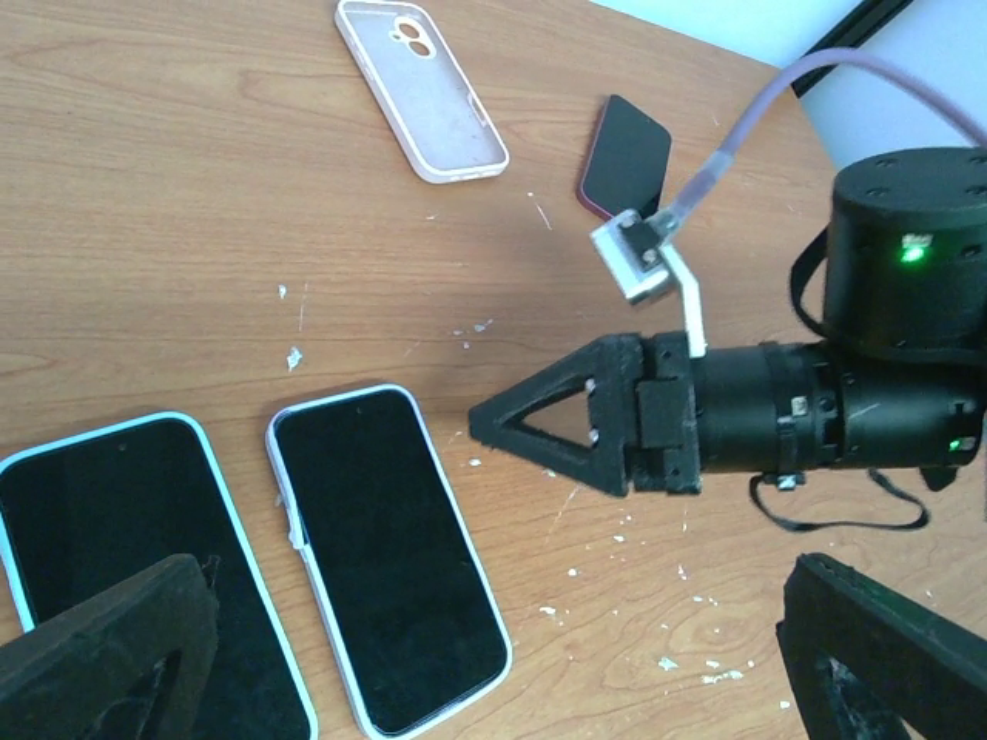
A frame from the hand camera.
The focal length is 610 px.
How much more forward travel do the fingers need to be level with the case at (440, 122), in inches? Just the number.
14.9

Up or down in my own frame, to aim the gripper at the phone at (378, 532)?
down

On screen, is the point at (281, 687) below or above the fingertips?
below

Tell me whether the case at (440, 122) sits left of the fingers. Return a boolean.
true

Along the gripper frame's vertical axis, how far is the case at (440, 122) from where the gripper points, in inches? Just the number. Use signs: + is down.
-2.1

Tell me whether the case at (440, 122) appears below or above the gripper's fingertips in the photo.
above

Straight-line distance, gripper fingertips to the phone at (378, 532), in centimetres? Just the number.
19.1

